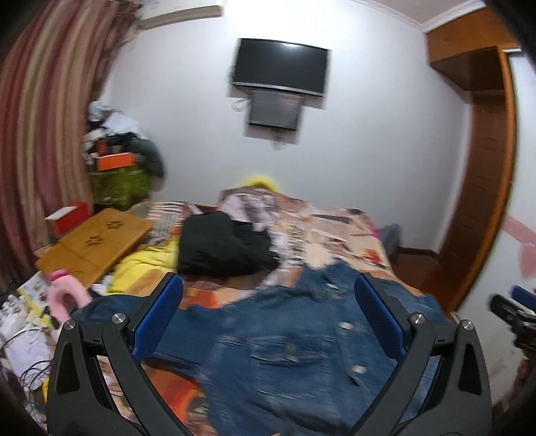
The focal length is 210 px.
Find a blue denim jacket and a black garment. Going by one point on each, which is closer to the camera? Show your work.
Blue denim jacket: pixel (289, 361), depth: about 27.5 cm
Black garment: pixel (216, 246), depth: about 53.2 cm
Compare the depths: 27.5 < 53.2
Closer to the camera: blue denim jacket
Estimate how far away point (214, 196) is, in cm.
172.3
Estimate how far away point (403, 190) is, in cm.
164.2
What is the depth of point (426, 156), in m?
1.503
